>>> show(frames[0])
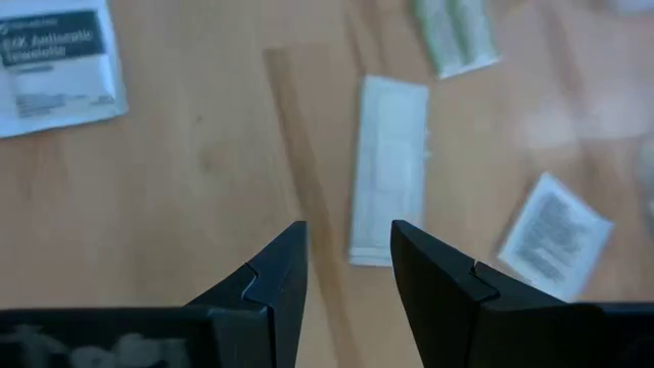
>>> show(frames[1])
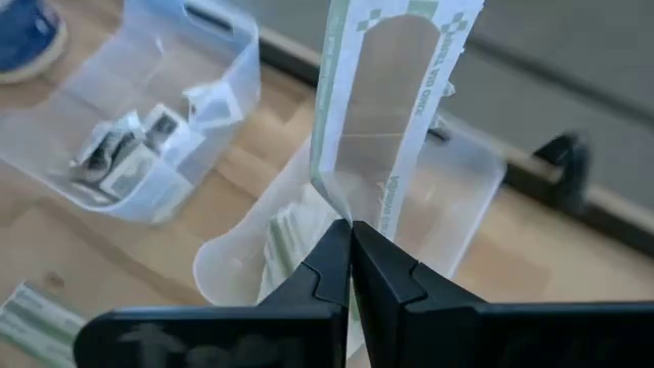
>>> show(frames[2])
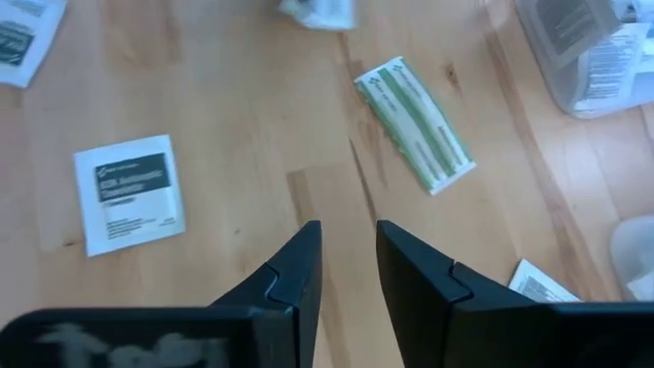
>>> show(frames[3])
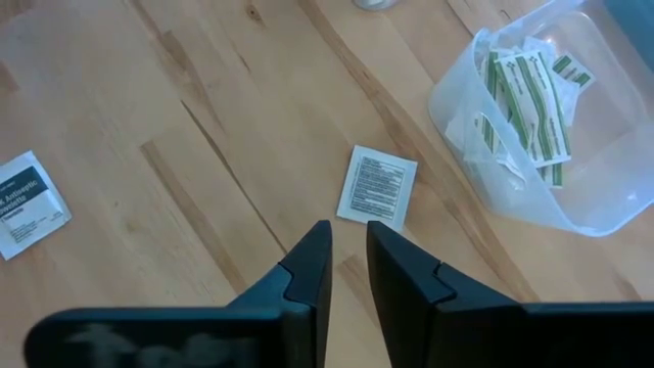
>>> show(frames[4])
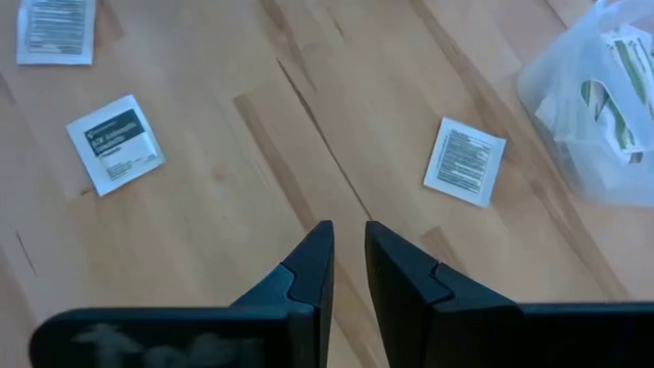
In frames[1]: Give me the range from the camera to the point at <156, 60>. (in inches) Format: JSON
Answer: {"result_in": 14.2}
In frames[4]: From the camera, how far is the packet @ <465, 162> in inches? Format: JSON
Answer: {"result_in": 9.8}
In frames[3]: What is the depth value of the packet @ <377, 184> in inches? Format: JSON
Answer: {"result_in": 10.0}
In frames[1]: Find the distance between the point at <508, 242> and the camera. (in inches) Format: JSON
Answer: {"result_in": 11.5}
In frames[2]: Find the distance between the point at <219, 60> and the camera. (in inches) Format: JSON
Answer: {"result_in": 8.0}
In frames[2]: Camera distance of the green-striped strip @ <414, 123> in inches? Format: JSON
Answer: {"result_in": 8.4}
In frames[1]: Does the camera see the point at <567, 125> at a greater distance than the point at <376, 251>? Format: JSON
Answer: {"result": true}
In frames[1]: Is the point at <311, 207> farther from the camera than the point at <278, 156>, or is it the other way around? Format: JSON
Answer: {"result": "point at <278, 156>"}
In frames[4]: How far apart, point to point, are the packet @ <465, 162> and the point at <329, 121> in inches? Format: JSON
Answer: {"result_in": 4.2}
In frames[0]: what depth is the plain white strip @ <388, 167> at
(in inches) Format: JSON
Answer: {"result_in": 6.3}
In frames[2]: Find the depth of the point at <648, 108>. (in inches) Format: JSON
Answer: {"result_in": 10.0}
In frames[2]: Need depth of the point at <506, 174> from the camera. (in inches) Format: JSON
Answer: {"result_in": 8.7}
